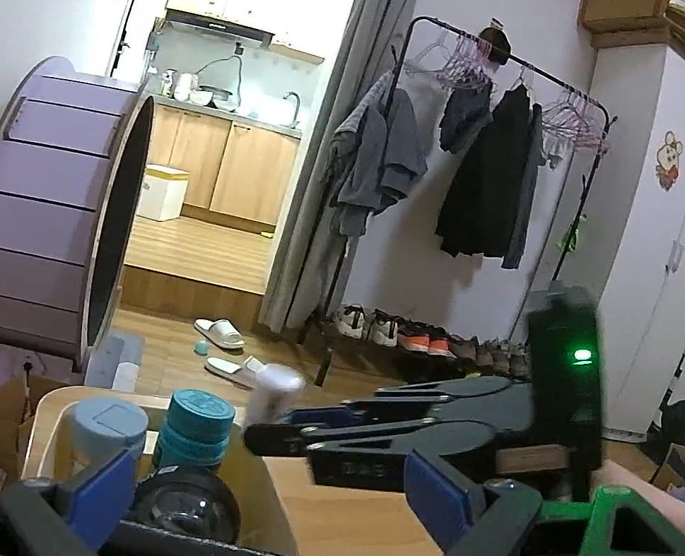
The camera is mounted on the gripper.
3D distance between the clothes rack at (490, 155) and the surface at (420, 215): 0.47 metres
